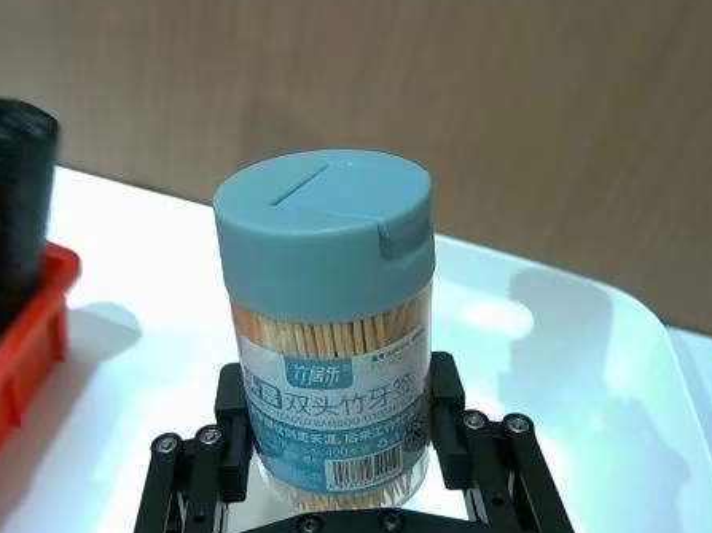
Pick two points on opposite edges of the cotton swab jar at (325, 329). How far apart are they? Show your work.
Physical size ≈ 4.0 cm
Endpoints: (235, 335), (429, 324)
Size in pixels = √((429 - 235)² + (335 - 324)²) = 194 px
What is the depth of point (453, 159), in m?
0.46
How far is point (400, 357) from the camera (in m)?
0.13
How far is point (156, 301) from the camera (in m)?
0.43
